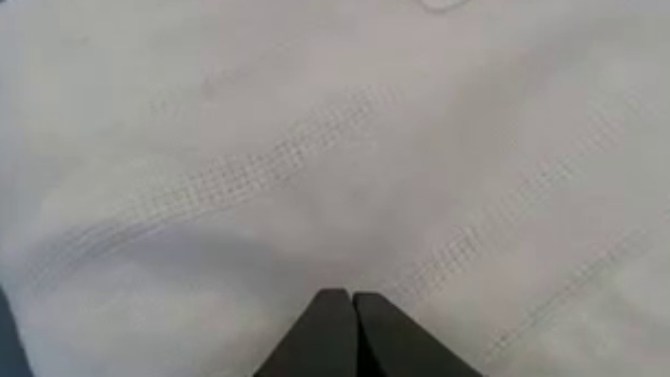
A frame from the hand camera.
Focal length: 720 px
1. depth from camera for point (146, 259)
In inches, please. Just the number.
4.7
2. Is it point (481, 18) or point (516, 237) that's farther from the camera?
point (481, 18)
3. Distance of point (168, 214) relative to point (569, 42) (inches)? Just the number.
3.7
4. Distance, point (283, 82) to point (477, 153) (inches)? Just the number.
1.6
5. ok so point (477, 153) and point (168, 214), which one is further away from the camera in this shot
point (477, 153)
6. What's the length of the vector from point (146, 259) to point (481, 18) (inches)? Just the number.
3.6
